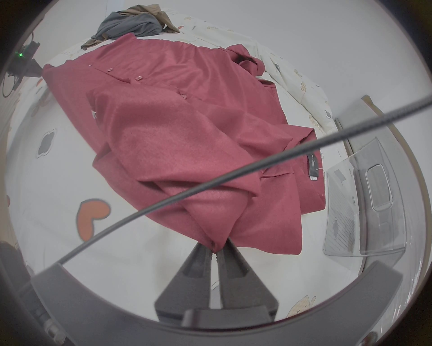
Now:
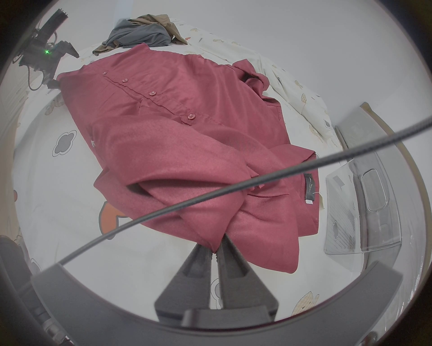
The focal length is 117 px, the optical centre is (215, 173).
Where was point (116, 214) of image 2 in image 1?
[91, 216]
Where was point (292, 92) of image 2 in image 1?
[291, 79]
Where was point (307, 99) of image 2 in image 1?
[306, 88]
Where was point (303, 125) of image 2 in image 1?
[303, 115]
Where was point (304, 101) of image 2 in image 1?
[304, 90]
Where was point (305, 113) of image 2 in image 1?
[305, 102]
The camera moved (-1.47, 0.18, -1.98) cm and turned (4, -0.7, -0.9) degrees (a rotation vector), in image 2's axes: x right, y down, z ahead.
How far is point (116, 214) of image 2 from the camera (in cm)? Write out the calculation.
Match in image 1: (91, 216)
Lens distortion: too large to triangulate
Estimated depth ≈ 8.5 cm
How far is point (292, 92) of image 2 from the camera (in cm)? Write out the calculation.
Match in image 1: (291, 79)
Lens distortion: too large to triangulate
Estimated depth ≈ 36.0 cm
